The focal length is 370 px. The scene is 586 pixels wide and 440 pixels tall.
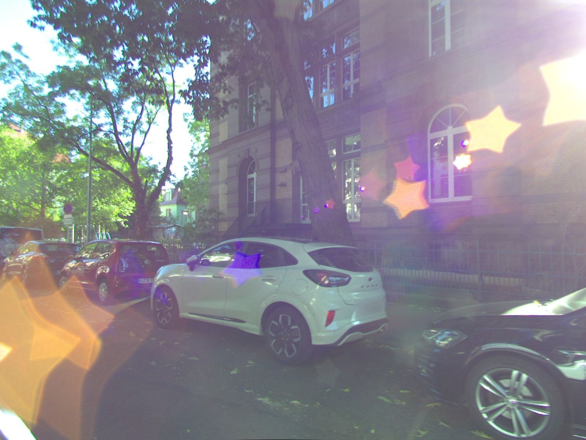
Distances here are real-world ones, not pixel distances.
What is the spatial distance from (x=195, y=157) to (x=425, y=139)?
24.2 meters

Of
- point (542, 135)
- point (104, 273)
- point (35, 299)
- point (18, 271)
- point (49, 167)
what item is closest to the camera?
point (104, 273)

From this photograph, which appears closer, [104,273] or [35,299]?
[104,273]

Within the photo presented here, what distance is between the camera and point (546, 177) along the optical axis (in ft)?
31.2

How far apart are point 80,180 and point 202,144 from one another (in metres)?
11.9

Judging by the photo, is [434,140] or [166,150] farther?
[166,150]

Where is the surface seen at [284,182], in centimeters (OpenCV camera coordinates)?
(-40, -174, 1731)

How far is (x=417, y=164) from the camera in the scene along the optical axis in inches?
470

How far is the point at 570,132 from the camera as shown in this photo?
9.15 metres

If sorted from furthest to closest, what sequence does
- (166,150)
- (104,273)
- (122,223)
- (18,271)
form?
1. (122,223)
2. (166,150)
3. (18,271)
4. (104,273)

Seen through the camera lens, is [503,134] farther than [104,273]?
Yes

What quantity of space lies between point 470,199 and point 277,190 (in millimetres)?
9019

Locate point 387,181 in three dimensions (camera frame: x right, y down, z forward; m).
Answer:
(3.36, -1.32, 13.08)

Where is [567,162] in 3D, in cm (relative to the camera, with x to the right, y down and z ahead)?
(674, -137, 919)

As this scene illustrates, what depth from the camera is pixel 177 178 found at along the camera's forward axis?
1757 centimetres

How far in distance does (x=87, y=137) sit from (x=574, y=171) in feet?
61.2

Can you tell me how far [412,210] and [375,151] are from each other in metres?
2.68

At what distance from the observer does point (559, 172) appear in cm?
932

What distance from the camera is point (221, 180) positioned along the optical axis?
21804 millimetres

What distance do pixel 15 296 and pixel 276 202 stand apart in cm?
1085

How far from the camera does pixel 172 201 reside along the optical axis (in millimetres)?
68100

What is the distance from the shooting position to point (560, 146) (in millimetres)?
9320

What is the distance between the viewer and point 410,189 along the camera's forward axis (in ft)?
39.7
